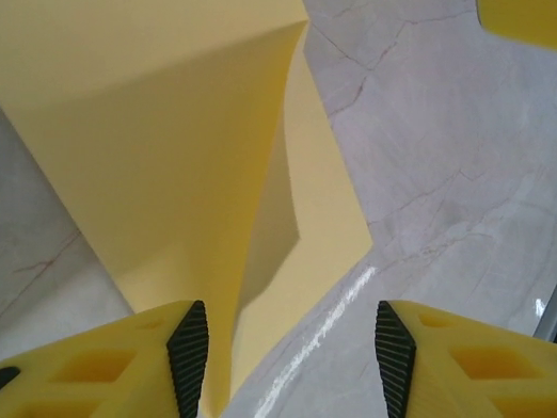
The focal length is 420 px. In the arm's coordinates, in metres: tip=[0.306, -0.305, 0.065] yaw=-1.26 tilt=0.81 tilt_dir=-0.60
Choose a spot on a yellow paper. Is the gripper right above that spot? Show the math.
Yellow paper: at (130, 33)
Where the gripper would land: (193, 279)
Offset right in the picture ≈ -0.020 m
Offset up in the picture ≈ 0.072 m
Picture right, in the arm's axes = (cos(yaw), sin(yaw)) = (cos(-1.26), sin(-1.26)) = (0.306, -0.952)
Picture up, in the arm's axes = (-sin(yaw), cos(yaw)) = (0.952, 0.306)
Move = offset right × picture right + offset up × picture up = -0.020 × (0.306, -0.952) + 0.072 × (0.952, 0.306) = (0.062, 0.041) m
Goal = tip + move = (0.306, -0.305) + (0.062, 0.041) = (0.368, -0.264) m
Length of the move = √(0.062² + 0.041²) = 0.074 m
Lined up (within 0.02 m)? 0.074 ≥ 0.02, so no
